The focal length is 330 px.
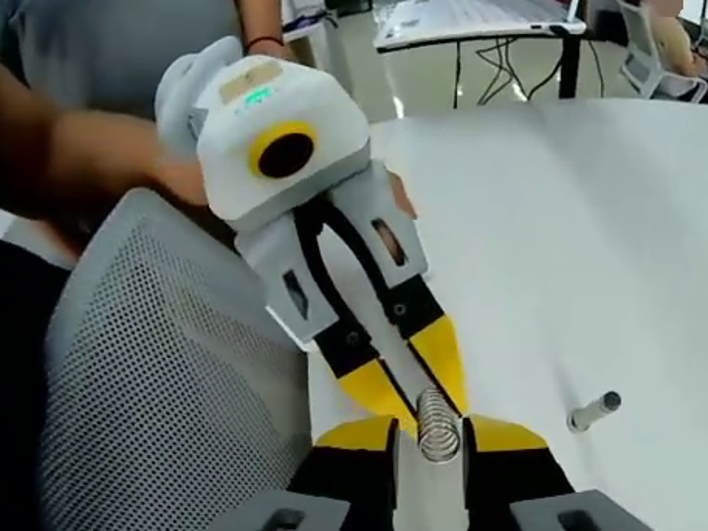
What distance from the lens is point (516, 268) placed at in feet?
0.815

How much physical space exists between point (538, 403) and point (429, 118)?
1.330 ft

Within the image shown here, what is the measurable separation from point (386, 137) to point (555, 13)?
295mm

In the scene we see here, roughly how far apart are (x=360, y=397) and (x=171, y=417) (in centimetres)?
12.7

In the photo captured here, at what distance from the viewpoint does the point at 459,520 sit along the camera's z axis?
14.9 centimetres

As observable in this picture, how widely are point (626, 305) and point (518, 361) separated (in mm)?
108

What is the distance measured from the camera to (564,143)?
0.335 m

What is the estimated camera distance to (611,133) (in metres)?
0.328

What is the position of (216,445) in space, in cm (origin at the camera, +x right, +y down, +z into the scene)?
(-9.8, 11.6, 18.3)

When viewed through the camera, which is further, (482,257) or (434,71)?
(434,71)

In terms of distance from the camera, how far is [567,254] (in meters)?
0.240

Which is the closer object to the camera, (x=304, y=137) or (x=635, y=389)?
(x=304, y=137)

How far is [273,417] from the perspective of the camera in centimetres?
23.1

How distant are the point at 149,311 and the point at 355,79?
9.491 feet

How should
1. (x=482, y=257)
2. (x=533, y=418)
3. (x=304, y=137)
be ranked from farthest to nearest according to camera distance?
1. (x=482, y=257)
2. (x=533, y=418)
3. (x=304, y=137)

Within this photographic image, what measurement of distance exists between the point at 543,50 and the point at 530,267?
11.221 feet

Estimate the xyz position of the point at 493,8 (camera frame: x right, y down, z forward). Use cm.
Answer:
(17.5, -37.7, 33.4)

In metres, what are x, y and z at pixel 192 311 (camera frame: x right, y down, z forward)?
(-0.114, 0.031, 0.209)

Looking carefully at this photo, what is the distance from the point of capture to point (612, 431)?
14.6 cm

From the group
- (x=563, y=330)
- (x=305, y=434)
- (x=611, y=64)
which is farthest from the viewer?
(x=611, y=64)

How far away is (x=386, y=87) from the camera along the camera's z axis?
2.291 metres

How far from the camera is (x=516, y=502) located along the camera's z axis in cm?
5.1

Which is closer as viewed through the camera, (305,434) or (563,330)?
(563,330)
